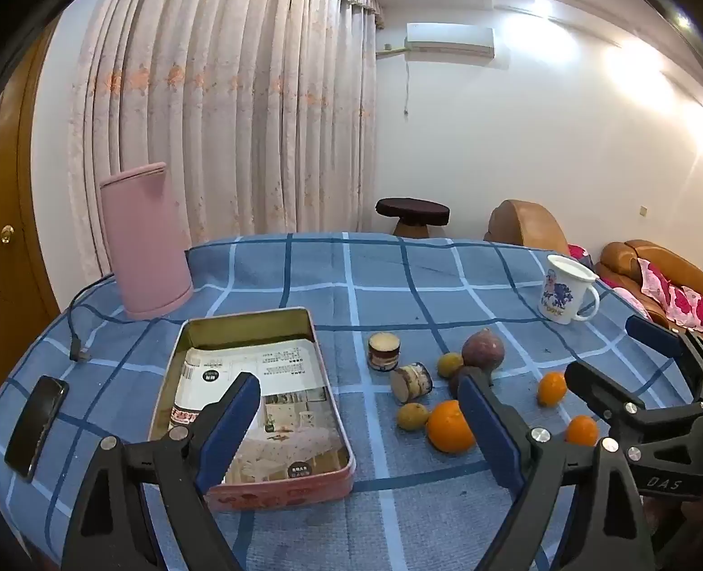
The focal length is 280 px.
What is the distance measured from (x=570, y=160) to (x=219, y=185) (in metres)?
2.756

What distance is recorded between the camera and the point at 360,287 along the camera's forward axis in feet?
1.447

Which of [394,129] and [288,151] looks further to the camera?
[394,129]

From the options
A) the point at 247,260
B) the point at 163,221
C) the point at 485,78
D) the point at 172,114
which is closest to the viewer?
the point at 163,221

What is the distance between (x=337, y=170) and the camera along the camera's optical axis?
2.075m

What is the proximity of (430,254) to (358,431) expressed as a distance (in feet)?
1.208

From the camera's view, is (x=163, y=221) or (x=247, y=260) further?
(x=247, y=260)

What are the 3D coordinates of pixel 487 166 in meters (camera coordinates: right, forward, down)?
(1.234, 2.152, -1.108)

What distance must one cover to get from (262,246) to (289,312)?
0.222m

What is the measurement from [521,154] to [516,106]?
46.8 centimetres

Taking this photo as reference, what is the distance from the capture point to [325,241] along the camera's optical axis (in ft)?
1.628

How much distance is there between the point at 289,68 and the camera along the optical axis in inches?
46.63

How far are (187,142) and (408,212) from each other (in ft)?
5.266

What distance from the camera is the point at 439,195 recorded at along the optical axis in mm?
2456

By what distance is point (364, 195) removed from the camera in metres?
2.478

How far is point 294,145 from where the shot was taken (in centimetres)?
145.2

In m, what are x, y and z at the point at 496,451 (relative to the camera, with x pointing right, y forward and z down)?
(0.047, 0.070, 0.054)

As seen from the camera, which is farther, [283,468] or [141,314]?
[141,314]

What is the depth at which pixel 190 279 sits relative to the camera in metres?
0.420

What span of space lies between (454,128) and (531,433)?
8.833 ft

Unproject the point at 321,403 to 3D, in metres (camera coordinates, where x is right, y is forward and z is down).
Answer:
(-0.028, 0.241, 0.109)

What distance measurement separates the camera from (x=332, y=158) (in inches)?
77.83

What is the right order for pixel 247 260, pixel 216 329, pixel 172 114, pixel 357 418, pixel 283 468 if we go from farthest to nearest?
pixel 172 114 → pixel 247 260 → pixel 216 329 → pixel 357 418 → pixel 283 468
